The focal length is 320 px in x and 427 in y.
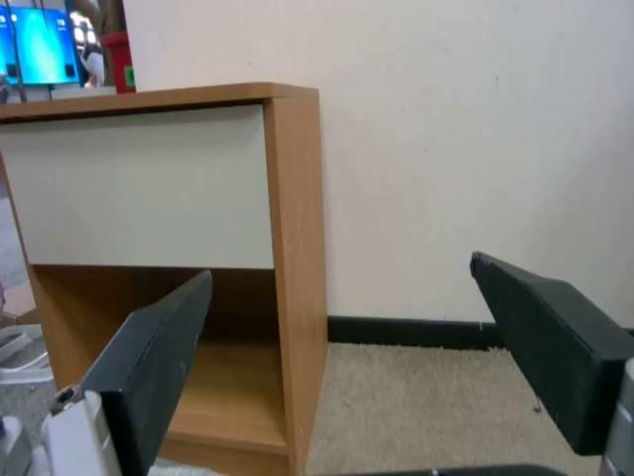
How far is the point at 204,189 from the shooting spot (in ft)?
1.334

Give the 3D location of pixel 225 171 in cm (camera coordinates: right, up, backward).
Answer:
(-11.2, 6.1, -39.7)

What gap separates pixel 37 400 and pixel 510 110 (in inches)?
43.15

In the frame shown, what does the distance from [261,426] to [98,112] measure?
405 mm

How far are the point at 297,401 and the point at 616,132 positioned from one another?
0.738 m

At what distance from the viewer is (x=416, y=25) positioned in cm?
63.9

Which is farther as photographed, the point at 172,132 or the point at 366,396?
the point at 366,396

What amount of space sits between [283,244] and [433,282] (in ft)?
1.572

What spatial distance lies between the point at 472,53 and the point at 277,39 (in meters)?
0.397

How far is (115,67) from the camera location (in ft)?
2.880

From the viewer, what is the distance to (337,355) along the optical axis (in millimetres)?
790

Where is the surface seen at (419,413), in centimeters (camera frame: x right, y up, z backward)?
(20.3, -26.0, -63.1)

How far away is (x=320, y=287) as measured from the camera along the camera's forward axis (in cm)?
69.9

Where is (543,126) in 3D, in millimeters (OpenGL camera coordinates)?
(467, 171, -655)

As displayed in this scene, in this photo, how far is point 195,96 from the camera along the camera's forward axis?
0.357 m

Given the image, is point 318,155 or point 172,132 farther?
point 318,155

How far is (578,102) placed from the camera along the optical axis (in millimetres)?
638

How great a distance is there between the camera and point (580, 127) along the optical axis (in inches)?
25.49

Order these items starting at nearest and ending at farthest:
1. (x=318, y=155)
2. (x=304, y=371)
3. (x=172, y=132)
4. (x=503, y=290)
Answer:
(x=503, y=290) → (x=172, y=132) → (x=304, y=371) → (x=318, y=155)

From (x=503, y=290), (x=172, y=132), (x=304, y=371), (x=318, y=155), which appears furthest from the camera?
(x=318, y=155)

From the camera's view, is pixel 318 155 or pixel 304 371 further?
pixel 318 155

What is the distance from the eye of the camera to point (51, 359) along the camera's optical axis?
1.656 ft

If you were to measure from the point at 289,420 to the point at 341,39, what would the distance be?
0.548 m
